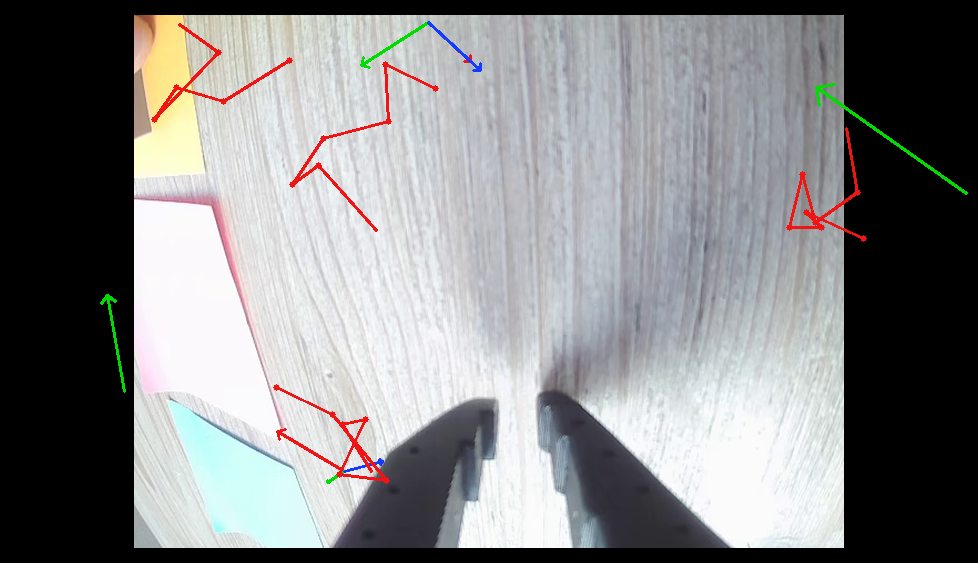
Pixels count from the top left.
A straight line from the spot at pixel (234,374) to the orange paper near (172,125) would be 115 millimeters long.
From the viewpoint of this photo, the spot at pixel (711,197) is 93 millimeters away.
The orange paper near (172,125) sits 139 millimeters from the camera.
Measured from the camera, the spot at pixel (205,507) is 274 millimeters away.
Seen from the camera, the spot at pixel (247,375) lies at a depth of 187 millimeters.
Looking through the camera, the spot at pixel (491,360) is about 135 millimeters away.
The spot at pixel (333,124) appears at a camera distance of 119 millimeters.
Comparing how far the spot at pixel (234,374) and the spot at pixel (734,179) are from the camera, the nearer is the spot at pixel (734,179).
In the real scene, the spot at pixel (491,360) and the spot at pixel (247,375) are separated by 130 millimeters, point to point.
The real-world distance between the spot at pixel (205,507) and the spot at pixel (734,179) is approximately 368 millimeters.
